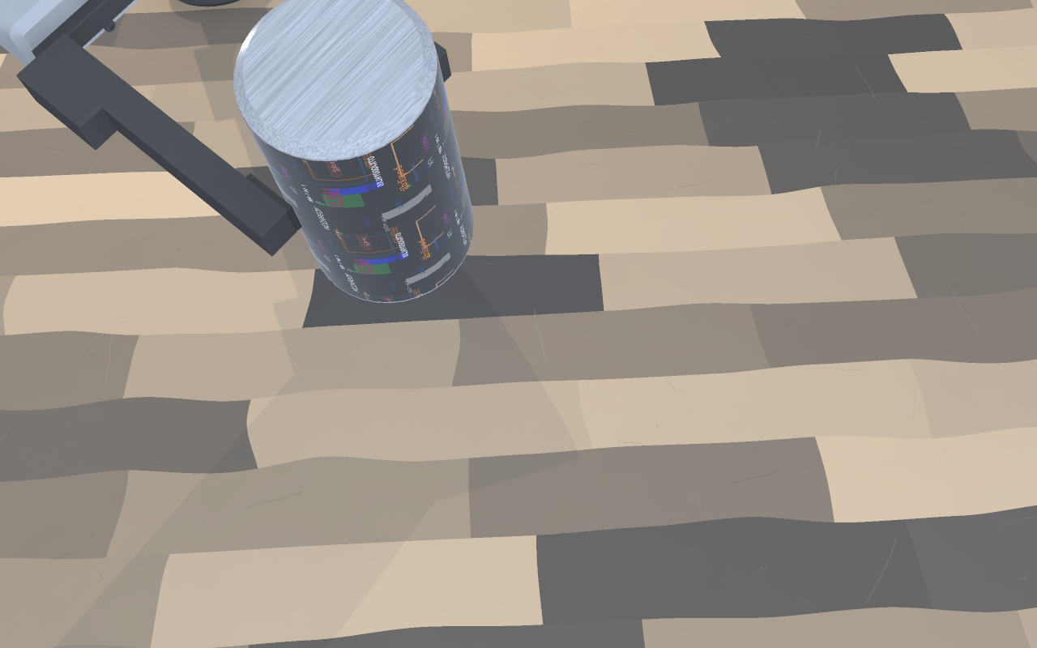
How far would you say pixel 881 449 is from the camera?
1.974 ft

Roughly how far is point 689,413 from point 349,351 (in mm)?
176

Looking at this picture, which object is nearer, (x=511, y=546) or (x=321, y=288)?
(x=511, y=546)

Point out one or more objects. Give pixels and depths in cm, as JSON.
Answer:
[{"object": "can", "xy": [360, 142], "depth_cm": 39.8}]

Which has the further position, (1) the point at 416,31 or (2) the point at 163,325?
(2) the point at 163,325

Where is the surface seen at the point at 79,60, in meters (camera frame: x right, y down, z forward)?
(-0.163, -0.098, 0.478)

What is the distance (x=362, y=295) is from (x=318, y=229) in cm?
5.4

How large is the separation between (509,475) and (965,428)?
0.218m

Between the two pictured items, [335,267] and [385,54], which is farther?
[335,267]

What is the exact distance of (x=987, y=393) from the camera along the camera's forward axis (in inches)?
24.64

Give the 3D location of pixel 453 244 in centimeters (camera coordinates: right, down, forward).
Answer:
(-2.5, -3.0, 48.9)

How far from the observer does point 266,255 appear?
0.716m

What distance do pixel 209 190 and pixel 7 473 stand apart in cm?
23.2

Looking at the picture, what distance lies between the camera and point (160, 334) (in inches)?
26.44

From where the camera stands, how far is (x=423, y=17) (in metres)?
0.901

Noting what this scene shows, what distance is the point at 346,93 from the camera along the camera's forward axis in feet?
1.323

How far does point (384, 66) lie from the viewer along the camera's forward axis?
0.406 metres

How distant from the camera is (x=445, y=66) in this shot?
476mm
